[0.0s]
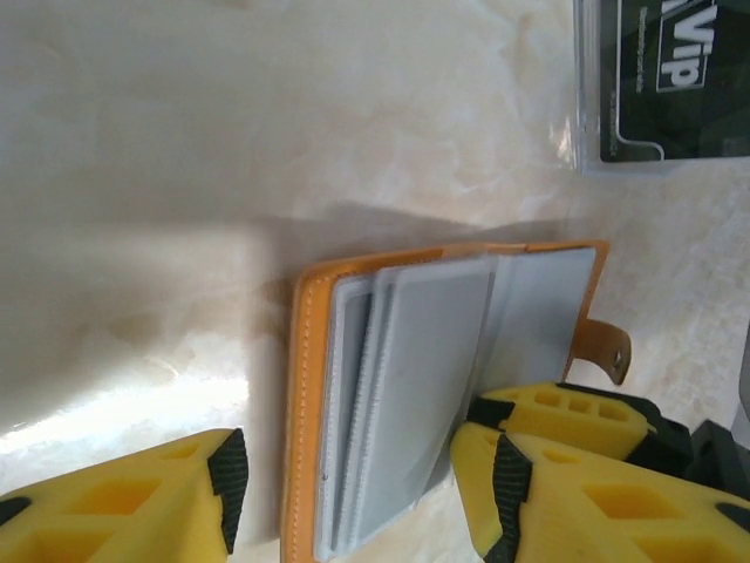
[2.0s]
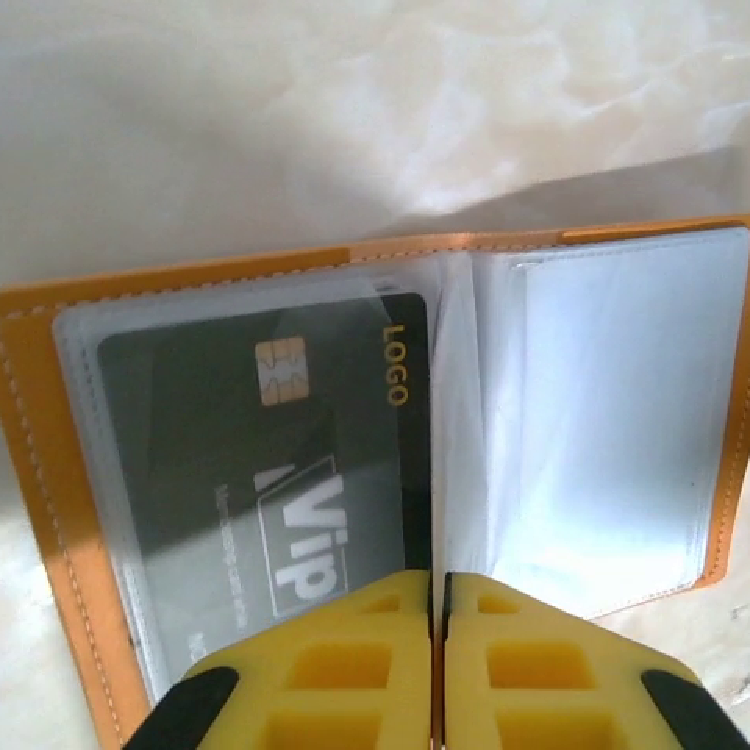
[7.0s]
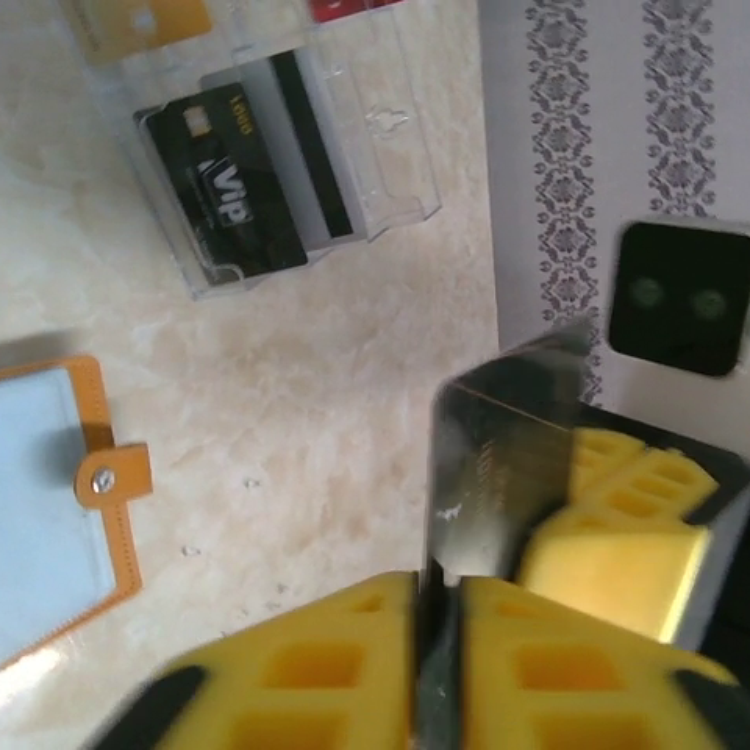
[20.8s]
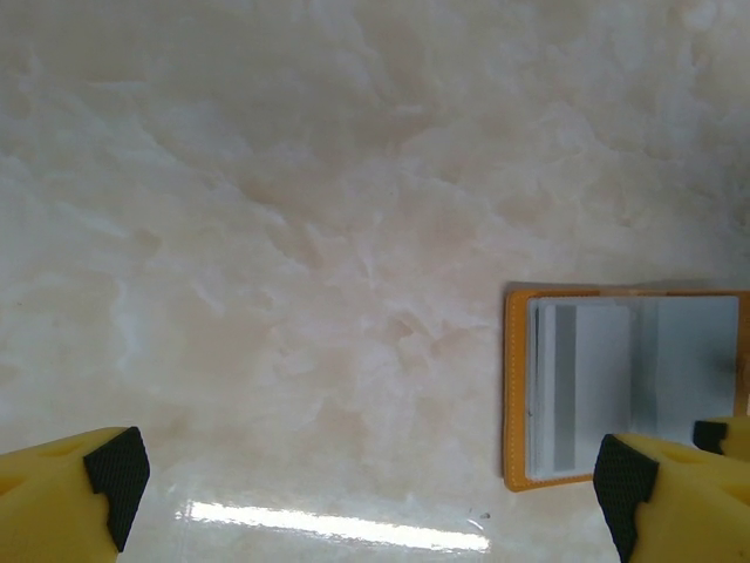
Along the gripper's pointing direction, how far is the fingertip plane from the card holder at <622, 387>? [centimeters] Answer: ~13.0 centimeters
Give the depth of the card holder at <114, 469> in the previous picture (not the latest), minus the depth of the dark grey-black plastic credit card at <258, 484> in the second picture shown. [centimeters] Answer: 12.6 centimeters
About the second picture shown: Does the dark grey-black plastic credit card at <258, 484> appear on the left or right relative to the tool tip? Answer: left
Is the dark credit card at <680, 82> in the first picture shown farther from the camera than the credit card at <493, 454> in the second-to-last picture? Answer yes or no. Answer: yes
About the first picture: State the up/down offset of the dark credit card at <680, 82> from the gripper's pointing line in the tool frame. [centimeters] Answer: up by 6.5 centimeters
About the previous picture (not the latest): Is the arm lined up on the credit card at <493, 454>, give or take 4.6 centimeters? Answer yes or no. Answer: yes
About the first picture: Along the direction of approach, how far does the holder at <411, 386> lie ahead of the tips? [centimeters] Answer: ~4.6 centimeters
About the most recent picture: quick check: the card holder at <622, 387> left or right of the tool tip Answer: right
